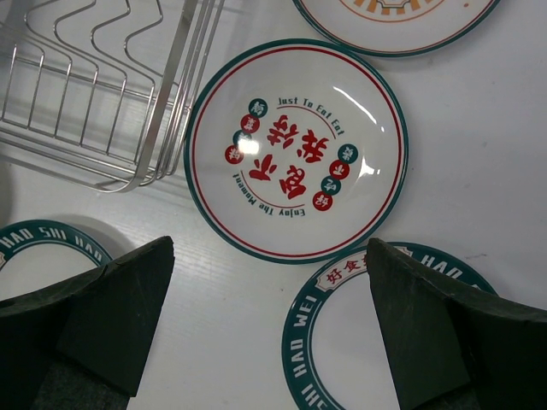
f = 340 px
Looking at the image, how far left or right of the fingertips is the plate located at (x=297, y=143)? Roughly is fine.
right by 2 cm
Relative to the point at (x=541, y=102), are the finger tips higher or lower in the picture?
lower
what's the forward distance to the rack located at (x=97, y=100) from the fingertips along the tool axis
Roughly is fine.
22 cm
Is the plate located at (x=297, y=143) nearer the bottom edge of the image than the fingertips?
no
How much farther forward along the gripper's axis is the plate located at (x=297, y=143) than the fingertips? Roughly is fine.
16 cm
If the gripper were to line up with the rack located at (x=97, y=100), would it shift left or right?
left
